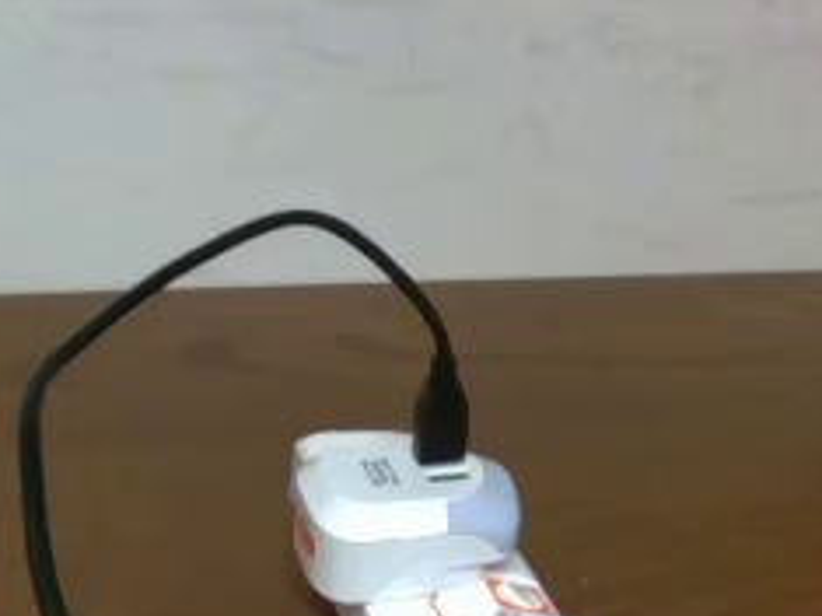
From the image, the width of the white adapter at <407, 523> is estimated at 7 cm.
The white adapter at <407, 523> sits 35 cm from the camera.
